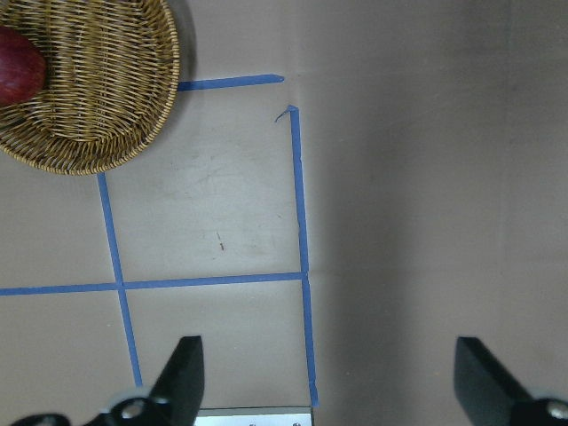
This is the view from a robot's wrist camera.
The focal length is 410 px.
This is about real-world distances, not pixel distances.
est. distance the spot at (87, 267) to the spot at (54, 358) ... 15 cm
the spot at (349, 197) to the spot at (493, 207) dist ... 17 cm
range to the spot at (493, 207) ... 49 cm
